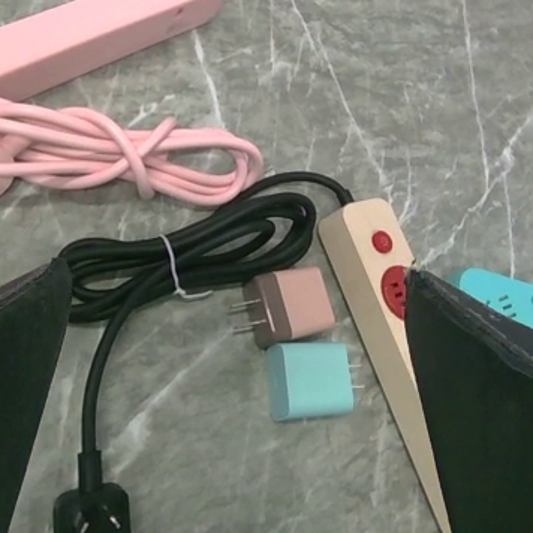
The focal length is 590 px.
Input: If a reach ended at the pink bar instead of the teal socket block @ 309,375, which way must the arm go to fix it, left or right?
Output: Right
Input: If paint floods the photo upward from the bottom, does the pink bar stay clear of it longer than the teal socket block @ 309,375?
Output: Yes
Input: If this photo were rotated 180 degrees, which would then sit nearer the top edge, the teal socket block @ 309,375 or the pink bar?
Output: The teal socket block
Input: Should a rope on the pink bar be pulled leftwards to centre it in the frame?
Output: No
